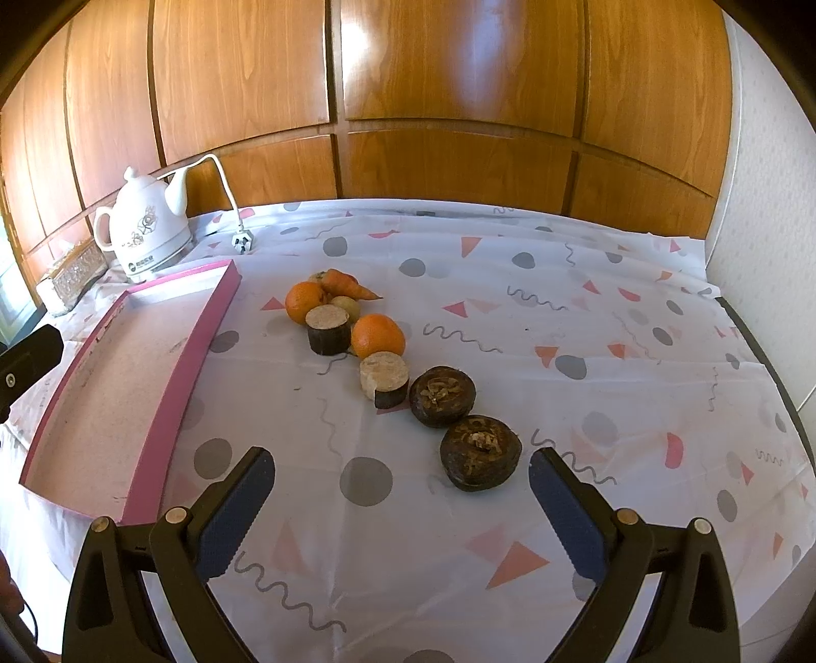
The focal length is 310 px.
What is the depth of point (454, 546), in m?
0.137
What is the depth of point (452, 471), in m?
0.160
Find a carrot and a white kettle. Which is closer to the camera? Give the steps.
Carrot: at (338, 284), depth ≈ 26.5 cm
White kettle: at (148, 229), depth ≈ 34.2 cm
Compare the depths: 26.5 < 34.2
Answer: carrot
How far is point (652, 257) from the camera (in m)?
0.392
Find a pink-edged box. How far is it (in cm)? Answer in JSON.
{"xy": [134, 390], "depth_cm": 20.6}
